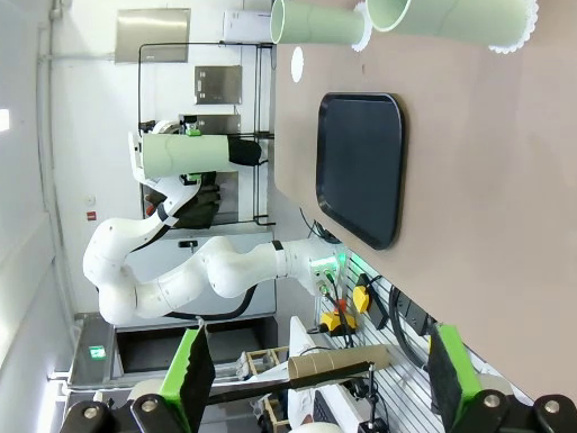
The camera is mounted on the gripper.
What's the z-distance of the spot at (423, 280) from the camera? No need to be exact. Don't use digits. Fifty-eight centimetres.
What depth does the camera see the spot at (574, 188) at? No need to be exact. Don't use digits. Thirty-two centimetres.
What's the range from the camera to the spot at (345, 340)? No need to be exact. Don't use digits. One hundred thirteen centimetres.
